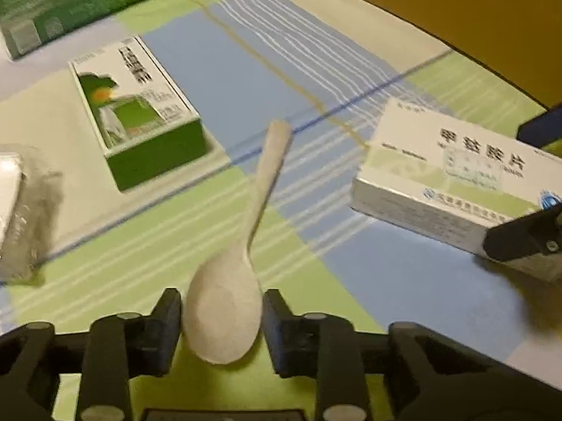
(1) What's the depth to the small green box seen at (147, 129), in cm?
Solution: 21.4 centimetres.
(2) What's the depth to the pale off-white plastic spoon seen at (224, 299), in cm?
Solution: 16.4 centimetres.
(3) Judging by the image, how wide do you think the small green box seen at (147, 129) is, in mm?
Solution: 53 millimetres.
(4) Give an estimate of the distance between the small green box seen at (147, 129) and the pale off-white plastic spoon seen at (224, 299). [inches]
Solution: 4.0 inches.
